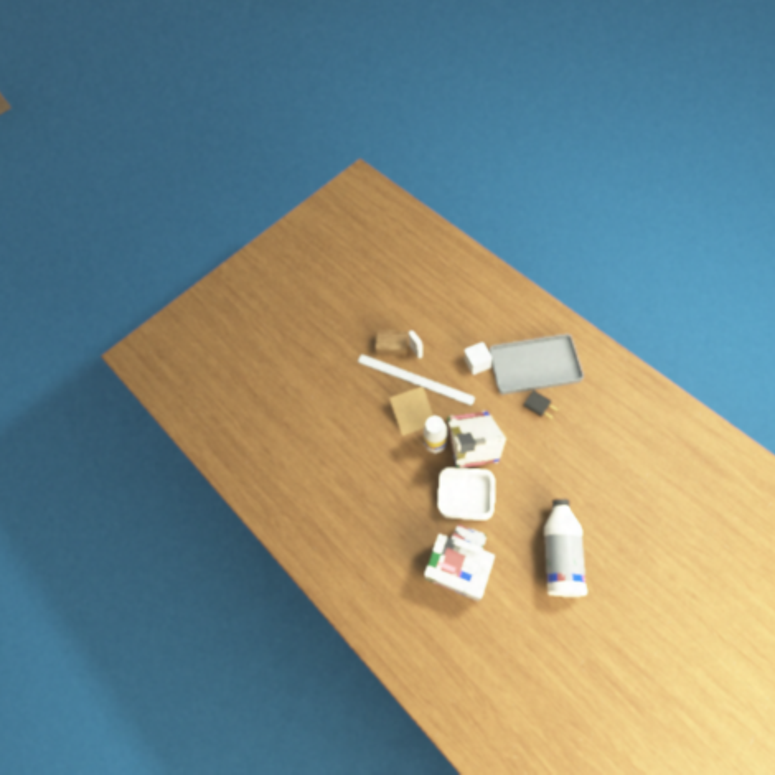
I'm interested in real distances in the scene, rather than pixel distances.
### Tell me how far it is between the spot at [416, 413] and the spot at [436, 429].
11 centimeters

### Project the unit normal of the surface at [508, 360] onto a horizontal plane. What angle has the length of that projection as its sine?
0 deg

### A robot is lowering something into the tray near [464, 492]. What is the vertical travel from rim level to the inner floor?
2 centimeters

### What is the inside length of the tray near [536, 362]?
17 centimeters

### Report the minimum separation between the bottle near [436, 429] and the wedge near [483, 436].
1 centimeter

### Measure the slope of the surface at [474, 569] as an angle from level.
0 deg

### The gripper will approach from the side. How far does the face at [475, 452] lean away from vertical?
0 deg

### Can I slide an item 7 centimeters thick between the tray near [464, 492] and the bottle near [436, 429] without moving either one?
nope

